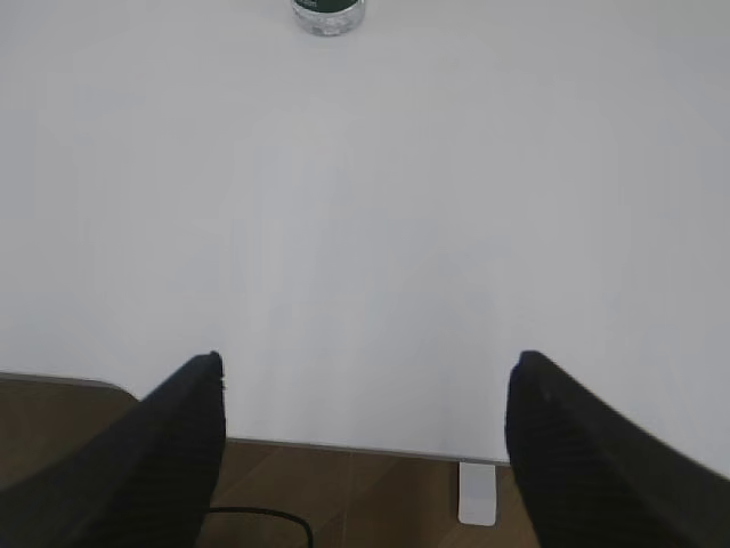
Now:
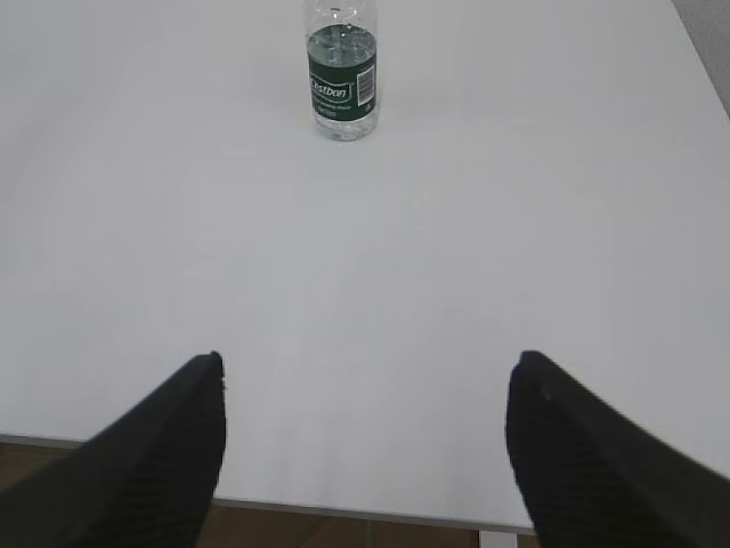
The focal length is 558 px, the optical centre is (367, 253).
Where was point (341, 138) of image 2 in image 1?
[323, 33]
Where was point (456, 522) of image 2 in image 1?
[441, 456]
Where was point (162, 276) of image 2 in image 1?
[127, 197]
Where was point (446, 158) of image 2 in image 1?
[442, 58]
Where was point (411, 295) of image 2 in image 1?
[399, 219]
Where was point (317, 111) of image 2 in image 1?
[295, 1]
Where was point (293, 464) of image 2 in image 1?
[275, 399]
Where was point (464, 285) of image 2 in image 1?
[457, 209]
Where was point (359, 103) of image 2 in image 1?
out of view
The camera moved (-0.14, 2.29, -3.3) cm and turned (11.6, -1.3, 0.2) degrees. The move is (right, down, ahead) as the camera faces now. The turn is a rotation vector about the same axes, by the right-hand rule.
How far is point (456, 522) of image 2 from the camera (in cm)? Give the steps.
In image 1: (441, 456)
Lens distortion: small
Without the rotation = (441, 456) rotated by (-11.6, 1.3, -0.2) degrees = (463, 597)
Disparity in y = 597 - 522 = 75 px
Pixels from centre = 597 - 253 = 344 px
Depth = (focal length * move down - pixels from centre * move ahead) / disparity = (558 * 2.29 - 344 * (-3.3)) / 75 = (1277.82 - (-1135.2)) / 75 = 2413.02 / 75 = 32.2 cm
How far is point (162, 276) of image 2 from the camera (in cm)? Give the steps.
In image 1: (127, 197)
Lens distortion: small
Without the rotation = (127, 197) rotated by (-11.6, 1.3, -0.2) degrees = (142, 311)
Disparity in y = 311 - 276 = 35 px
Pixels from centre = 311 - 253 = 58 px
Depth = (focal length * move down - pixels from centre * move ahead) / disparity = (558 * 2.29 - 58 * (-3.3)) / 35 = (1277.82 - (-191.4)) / 35 = 1469.22 / 35 = 42.0 cm
